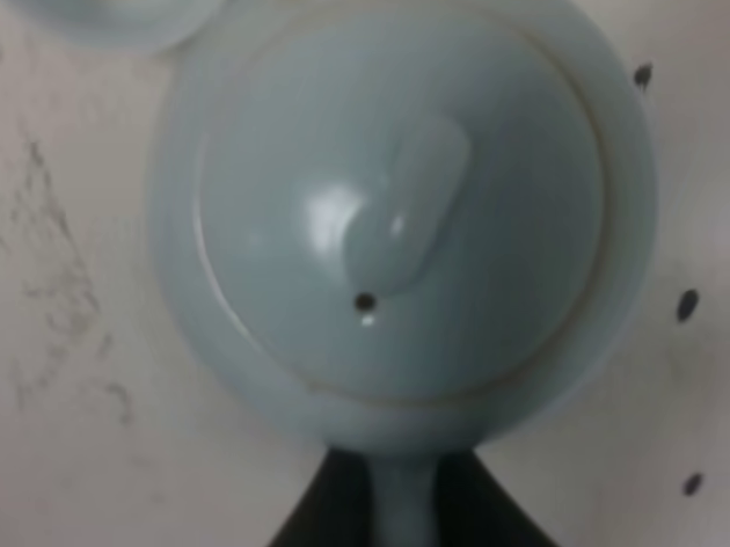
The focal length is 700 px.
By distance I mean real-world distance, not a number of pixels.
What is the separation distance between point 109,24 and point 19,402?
10.6 centimetres

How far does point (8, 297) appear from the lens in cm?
19.3

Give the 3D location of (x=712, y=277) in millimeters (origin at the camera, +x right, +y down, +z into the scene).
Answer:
(129, 2, 265)

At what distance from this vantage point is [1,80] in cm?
18.4

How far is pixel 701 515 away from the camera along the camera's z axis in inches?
11.31

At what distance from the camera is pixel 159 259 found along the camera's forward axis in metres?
0.20

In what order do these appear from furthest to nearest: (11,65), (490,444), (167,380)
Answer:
(490,444), (167,380), (11,65)

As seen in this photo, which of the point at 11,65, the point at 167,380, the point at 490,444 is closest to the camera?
the point at 11,65

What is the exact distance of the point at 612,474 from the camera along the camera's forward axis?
0.27m

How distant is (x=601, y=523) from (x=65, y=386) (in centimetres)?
19.9

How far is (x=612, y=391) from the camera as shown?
0.856 feet

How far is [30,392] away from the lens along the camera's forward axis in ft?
0.66

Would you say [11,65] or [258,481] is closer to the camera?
[11,65]

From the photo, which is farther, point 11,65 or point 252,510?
point 252,510

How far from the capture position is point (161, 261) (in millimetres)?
195

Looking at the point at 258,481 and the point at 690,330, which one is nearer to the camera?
the point at 258,481

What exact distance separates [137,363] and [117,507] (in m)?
0.04

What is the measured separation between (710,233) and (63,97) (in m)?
0.22

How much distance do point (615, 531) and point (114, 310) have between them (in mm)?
204

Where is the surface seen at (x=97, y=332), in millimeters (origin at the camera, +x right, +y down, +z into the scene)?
(-76, 17, 202)

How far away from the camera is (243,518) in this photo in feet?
0.74

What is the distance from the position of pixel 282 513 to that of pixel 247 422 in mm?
34

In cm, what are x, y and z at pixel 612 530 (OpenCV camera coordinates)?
(9.5, 9.9, 27.4)
